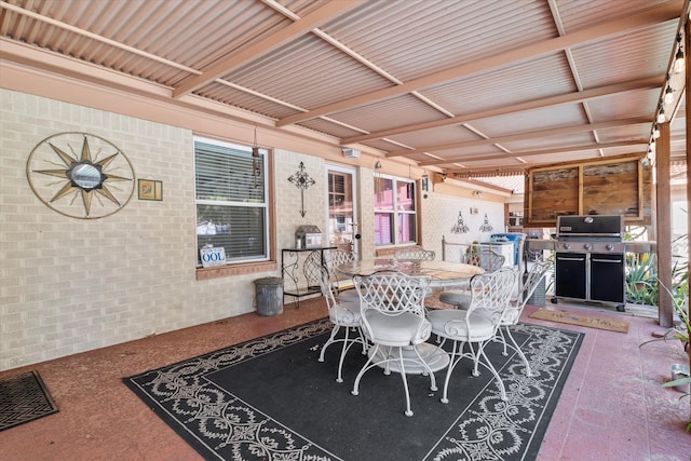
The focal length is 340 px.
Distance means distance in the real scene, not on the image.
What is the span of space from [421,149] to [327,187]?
217 centimetres

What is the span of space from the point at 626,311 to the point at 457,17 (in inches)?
185

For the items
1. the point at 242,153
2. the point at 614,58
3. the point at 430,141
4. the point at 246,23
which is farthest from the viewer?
the point at 430,141

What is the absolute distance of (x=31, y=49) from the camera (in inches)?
115

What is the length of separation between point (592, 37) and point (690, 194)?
55.7 inches

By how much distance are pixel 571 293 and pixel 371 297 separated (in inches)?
166

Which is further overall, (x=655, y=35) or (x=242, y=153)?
(x=242, y=153)

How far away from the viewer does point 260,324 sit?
4387 mm

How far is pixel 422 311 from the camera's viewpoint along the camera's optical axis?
2527 mm

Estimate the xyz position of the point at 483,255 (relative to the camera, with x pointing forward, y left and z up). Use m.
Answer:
(5.22, -2.11, -0.38)

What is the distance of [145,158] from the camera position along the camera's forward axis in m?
3.91

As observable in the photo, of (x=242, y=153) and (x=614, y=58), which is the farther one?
(x=242, y=153)

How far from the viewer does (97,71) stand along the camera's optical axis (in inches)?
130

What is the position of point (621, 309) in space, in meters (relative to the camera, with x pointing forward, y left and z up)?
(4.80, -3.88, -1.11)

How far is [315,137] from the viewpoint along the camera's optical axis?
5.73 metres

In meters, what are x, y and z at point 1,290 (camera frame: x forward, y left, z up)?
(3.01, 3.03, -0.53)

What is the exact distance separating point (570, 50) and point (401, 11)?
1656mm

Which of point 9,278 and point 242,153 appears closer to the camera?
point 9,278

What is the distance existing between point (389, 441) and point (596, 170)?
607cm

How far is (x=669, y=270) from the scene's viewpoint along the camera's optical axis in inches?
165

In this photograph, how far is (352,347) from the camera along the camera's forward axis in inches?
142

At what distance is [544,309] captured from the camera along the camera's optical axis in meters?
5.00

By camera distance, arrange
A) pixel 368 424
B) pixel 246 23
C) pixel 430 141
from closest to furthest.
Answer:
pixel 368 424, pixel 246 23, pixel 430 141
